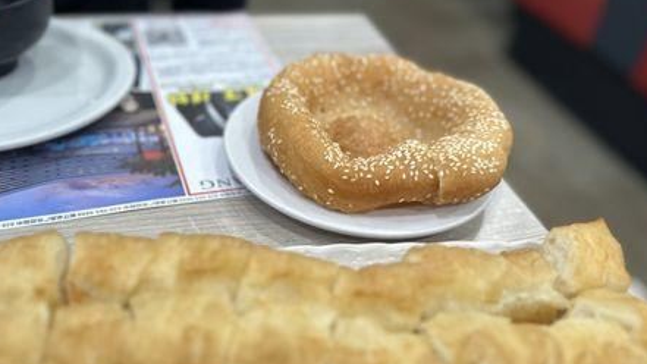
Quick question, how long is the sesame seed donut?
12.5 centimeters
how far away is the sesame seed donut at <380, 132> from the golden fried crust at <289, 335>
16.4 centimeters
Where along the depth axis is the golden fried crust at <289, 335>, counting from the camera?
36.4 centimeters
